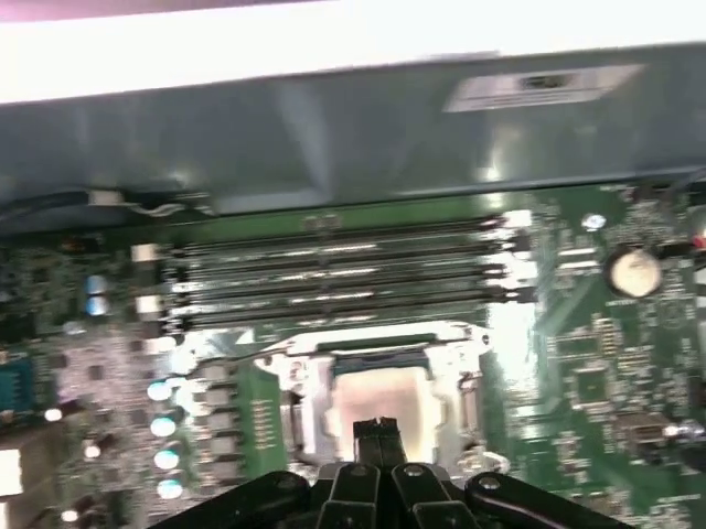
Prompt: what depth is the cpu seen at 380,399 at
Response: 18.1 centimetres

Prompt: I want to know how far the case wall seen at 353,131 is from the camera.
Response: 9.7 centimetres

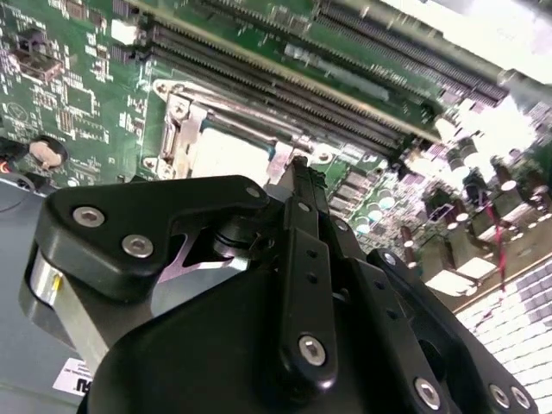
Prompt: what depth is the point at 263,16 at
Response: 14.7 centimetres

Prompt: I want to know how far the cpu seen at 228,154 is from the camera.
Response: 19.2 centimetres

